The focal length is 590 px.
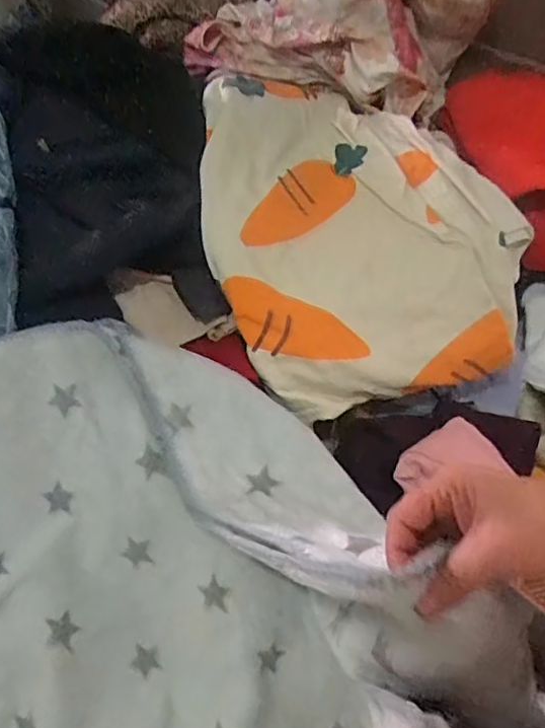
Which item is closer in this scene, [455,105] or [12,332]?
[12,332]

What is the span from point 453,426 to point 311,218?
333 mm

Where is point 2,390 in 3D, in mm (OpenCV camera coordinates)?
(-296, 29, 644)

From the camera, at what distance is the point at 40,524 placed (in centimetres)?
66.2

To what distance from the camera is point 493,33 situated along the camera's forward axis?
2.921ft

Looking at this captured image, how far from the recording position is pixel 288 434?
0.659 metres

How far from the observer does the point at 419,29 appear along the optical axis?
0.961m

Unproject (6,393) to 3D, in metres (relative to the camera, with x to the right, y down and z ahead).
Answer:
(-0.292, 0.033, 0.646)

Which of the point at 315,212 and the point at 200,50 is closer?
the point at 315,212

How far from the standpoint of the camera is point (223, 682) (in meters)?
0.653

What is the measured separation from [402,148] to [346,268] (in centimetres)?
21.9

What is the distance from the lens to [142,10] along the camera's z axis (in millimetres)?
1031

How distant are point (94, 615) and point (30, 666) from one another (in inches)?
3.23

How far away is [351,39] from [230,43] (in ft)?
0.727

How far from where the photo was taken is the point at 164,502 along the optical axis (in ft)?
2.177

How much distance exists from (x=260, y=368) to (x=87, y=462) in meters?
0.229

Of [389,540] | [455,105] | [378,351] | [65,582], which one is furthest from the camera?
[455,105]

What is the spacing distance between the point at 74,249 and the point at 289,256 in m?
0.269

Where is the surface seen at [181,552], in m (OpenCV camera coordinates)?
(-0.102, 0.211, 0.664)

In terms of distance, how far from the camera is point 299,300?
0.731m

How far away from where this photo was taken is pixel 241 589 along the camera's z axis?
65.4 cm

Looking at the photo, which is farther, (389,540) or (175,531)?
(175,531)

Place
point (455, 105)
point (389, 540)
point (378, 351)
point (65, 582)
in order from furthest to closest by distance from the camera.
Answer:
point (455, 105)
point (378, 351)
point (65, 582)
point (389, 540)
